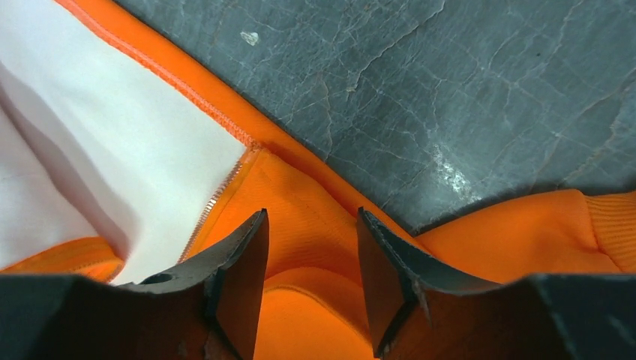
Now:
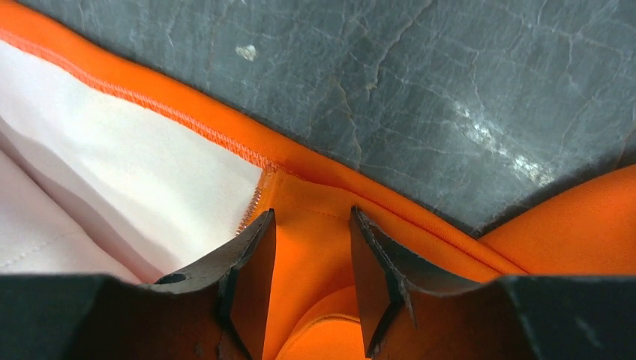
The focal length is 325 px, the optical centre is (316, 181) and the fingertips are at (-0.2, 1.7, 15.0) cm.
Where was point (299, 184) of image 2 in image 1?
[278, 165]
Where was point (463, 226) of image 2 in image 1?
[404, 224]
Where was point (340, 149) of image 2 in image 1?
[314, 139]
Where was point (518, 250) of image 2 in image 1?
[445, 250]
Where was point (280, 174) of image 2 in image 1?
[263, 152]
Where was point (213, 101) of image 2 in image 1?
[210, 74]
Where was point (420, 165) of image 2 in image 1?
[379, 165]
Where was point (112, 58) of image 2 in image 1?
[123, 14]
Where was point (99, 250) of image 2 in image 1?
[58, 195]
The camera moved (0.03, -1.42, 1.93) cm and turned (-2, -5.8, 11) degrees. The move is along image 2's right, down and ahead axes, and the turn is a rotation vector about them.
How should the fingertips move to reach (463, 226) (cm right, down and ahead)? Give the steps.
Match in image 1: (404, 224)
Lens distortion: small
Corrected for the turn = (404, 224) rotated by (2, 5.8, -11) degrees = (446, 193)
Shift in y = 193 − 226 = -33 px
Pixels from centre = 193 − 181 = 12 px
Depth = (focal length × move down − pixels from centre × move ahead) ÷ shift = (325 × (-1.42) − 12 × 1.93) ÷ (-33) = (-461.5 − 23.16) ÷ (-33) = -484.66 ÷ (-33) = 14.7 cm
Right of the camera = (x − centre x) × depth ÷ focal length = (463 − 316) × 14.7 ÷ 325 = 6.6 cm
Down from the camera = (y − centre y) × depth ÷ focal length = (226 − 181) × 14.7 ÷ 325 = 2.0 cm
Offset = (right, down, depth) − fingertips = (6.6, 2.0, 14.7) − (-0.2, 1.7, 15.0) = (6.8, 0.3, -0.3) cm
Between the fingers? no
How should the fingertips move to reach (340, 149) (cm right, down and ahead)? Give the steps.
Match in image 1: (314, 139)
Lens distortion: small
Corrected for the turn = (314, 139) rotated by (2, 5.8, -11) degrees = (338, 125)
Shift in y = 125 − 149 = -24 px
Pixels from centre = 125 − 181 = -56 px
Depth = (focal length × move down − pixels from centre × move ahead) ÷ shift = (325 × (-1.42) − (-56) × 1.93) ÷ (-24) = (-461.5 − (-108.08)) ÷ (-24) = -353.42 ÷ (-24) = 14.7 cm
Right of the camera = (x − centre x) × depth ÷ focal length = (340 − 316) × 14.7 ÷ 325 = 1.1 cm
Down from the camera = (y − centre y) × depth ÷ focal length = (149 − 181) × 14.7 ÷ 325 = -1.4 cm
Offset = (right, down, depth) − fingertips = (1.1, -1.4, 14.7) − (-0.2, 1.7, 15.0) = (1.3, -3.1, -0.3) cm
Between the fingers? no
